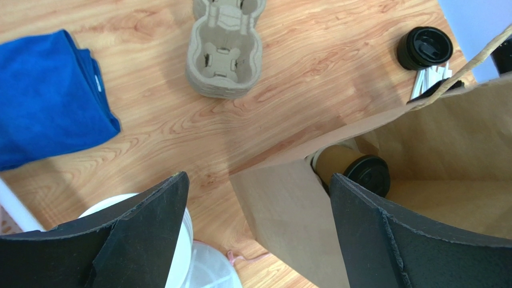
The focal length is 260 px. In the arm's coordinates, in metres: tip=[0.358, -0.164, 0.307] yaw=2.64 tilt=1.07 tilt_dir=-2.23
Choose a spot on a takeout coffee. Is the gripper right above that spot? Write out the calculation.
Takeout coffee: at (351, 167)
Spot straight below the gripper: (211, 186)
Gap right in the image ≈ 0.184 m
Gap up in the image ≈ 0.028 m
Image right, in the arm's axes = (cos(yaw), sin(yaw)) = (cos(2.64), sin(2.64)) = (-0.877, 0.481)
Image up, in the arm's axes = (-sin(yaw), cos(yaw)) = (-0.481, -0.877)
Move = gap right × image right + gap up × image up = 0.184 × (-0.877, 0.481) + 0.028 × (-0.481, -0.877) = (-0.175, 0.064) m
Target = tip + move = (0.358, -0.164) + (-0.175, 0.064) = (0.183, -0.100) m
Length of the move = √((-0.175)² + 0.064²) = 0.186 m
Lined up (within 0.02 m)? 0.186 ≥ 0.02, so no
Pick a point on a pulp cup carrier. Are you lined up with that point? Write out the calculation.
Pulp cup carrier: at (225, 48)
Spot straight below the gripper: (211, 186)
Gap right in the image ≈ 0.008 m
Gap up in the image ≈ 0.214 m
Image right, in the arm's axes = (cos(yaw), sin(yaw)) = (cos(2.64), sin(2.64)) = (-0.877, 0.481)
Image up, in the arm's axes = (-sin(yaw), cos(yaw)) = (-0.481, -0.877)
Move = gap right × image right + gap up × image up = 0.008 × (-0.877, 0.481) + 0.214 × (-0.481, -0.877) = (-0.110, -0.184) m
Target = tip + move = (0.358, -0.164) + (-0.110, -0.184) = (0.248, -0.348) m
Length of the move = √((-0.110)² + (-0.184)²) = 0.214 m
Lined up (within 0.02 m)? 0.214 ≥ 0.02, so no
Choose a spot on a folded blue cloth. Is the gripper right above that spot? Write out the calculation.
Folded blue cloth: at (48, 96)
Spot straight below the gripper: (211, 186)
Gap right in the image ≈ -0.227 m
Gap up in the image ≈ 0.117 m
Image right, in the arm's axes = (cos(yaw), sin(yaw)) = (cos(2.64), sin(2.64)) = (-0.877, 0.481)
Image up, in the arm's axes = (-sin(yaw), cos(yaw)) = (-0.481, -0.877)
Move = gap right × image right + gap up × image up = -0.227 × (-0.877, 0.481) + 0.117 × (-0.481, -0.877) = (0.143, -0.212) m
Target = tip + move = (0.358, -0.164) + (0.143, -0.212) = (0.501, -0.376) m
Length of the move = √(0.143² + (-0.212)²) = 0.256 m
Lined up (within 0.02 m)? 0.256 ≥ 0.02, so no
